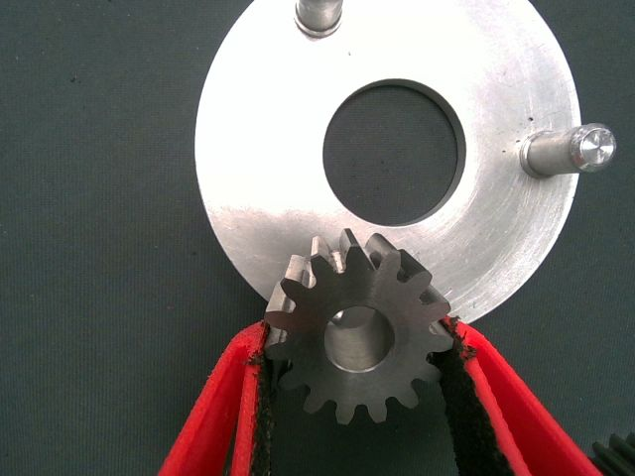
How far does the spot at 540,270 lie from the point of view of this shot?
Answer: It's roughly 14.9 centimeters from the lens.
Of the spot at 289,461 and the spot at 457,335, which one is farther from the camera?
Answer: Probably the spot at 289,461.
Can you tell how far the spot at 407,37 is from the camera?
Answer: Approximately 12.8 centimeters.
